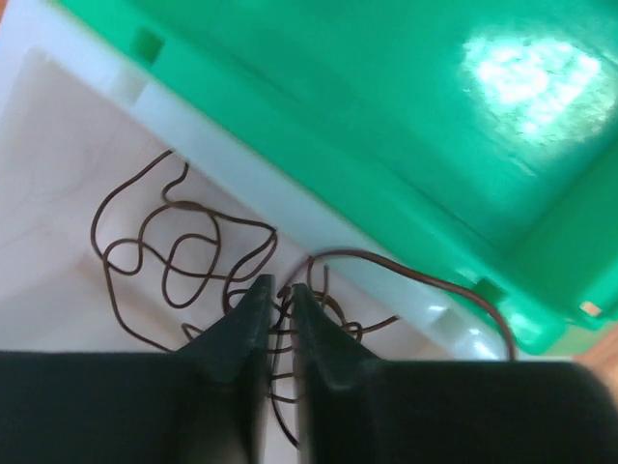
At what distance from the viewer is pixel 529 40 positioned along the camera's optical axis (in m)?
0.14

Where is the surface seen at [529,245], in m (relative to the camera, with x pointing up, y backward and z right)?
(-0.005, -0.152, 0.078)

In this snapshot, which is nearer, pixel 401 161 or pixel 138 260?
pixel 401 161

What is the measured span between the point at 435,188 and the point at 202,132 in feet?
0.32

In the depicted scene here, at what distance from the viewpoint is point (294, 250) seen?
17.4 cm

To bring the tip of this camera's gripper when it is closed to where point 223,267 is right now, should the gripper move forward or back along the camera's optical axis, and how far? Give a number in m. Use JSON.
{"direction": "forward", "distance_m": 0.031}

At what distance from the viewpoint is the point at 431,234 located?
3.47 inches

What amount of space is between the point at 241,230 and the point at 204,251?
20 millimetres

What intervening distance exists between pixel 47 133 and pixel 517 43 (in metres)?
0.15

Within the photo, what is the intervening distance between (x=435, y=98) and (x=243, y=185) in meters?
0.09

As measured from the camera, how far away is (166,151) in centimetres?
16.6

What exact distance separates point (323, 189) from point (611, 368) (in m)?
0.15

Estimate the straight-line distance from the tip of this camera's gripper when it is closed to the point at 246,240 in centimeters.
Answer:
3.6

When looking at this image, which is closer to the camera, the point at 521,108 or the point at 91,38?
the point at 91,38

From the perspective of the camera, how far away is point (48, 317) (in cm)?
15.2

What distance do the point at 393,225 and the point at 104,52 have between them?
74 mm

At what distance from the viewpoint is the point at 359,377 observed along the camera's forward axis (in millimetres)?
41

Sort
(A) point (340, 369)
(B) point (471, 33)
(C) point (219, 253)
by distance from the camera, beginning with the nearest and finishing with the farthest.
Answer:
(A) point (340, 369) < (B) point (471, 33) < (C) point (219, 253)

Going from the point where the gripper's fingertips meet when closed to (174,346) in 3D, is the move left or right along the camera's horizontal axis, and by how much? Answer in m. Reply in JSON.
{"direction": "left", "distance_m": 0.050}

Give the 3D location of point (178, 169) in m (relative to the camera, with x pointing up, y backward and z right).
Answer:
(0.026, -0.171, -0.055)

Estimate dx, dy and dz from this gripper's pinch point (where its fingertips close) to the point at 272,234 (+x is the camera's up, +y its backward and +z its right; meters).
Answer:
(0.019, -0.023, -0.005)

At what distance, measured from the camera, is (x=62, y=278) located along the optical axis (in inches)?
6.42

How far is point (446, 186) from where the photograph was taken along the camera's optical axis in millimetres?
158

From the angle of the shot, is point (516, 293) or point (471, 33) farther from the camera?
point (471, 33)

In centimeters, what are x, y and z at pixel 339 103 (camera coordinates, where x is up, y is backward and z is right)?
(4.8, -15.7, 1.1)

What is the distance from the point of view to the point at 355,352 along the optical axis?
84 mm

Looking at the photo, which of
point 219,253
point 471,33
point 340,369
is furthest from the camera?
point 219,253
